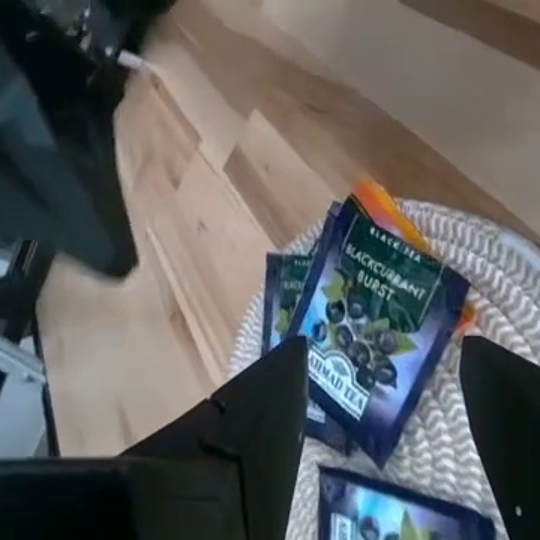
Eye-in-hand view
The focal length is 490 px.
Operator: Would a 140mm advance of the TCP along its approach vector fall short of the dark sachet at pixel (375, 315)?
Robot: no
